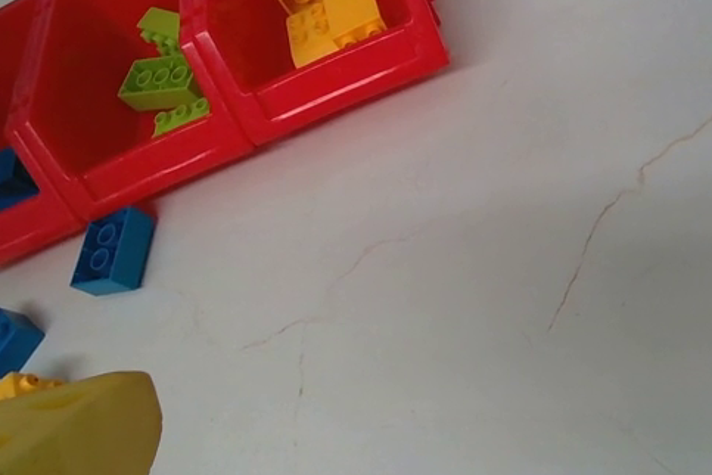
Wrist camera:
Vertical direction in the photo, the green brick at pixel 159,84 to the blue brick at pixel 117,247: down.
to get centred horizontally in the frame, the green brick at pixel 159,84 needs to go right.
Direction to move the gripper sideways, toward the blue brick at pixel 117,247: left.
